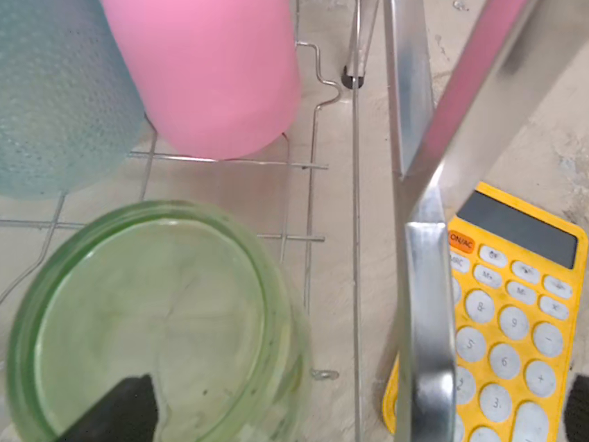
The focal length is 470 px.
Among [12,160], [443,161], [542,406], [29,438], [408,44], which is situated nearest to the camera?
[443,161]

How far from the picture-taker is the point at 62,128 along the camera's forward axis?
0.194 m

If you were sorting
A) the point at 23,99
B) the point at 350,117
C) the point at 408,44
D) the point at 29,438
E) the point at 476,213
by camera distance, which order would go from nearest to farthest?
the point at 29,438 < the point at 408,44 < the point at 23,99 < the point at 476,213 < the point at 350,117

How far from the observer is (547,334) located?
0.247 meters

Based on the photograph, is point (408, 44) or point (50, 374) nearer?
point (50, 374)

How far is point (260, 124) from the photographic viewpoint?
216 millimetres

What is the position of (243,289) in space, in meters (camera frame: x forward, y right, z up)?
(0.121, -0.011, -0.015)

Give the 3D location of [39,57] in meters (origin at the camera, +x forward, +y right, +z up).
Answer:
(0.166, -0.085, 0.053)

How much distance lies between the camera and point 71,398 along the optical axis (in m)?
0.115

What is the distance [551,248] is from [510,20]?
9.44 inches

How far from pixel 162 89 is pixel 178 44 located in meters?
0.025

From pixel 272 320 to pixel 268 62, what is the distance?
0.363 ft

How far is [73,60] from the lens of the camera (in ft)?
0.580

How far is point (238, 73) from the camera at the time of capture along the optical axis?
0.186 m

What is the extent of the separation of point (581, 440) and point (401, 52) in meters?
0.105

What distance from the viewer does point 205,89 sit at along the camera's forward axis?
18.8cm

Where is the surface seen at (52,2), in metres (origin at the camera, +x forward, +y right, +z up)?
(0.160, -0.079, 0.069)

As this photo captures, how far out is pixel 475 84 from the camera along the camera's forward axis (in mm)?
74

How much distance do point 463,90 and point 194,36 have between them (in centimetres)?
11.7

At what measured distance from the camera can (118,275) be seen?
124 millimetres

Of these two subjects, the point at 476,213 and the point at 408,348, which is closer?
the point at 408,348

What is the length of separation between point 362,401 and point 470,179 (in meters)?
0.178

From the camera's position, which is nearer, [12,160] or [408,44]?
[408,44]
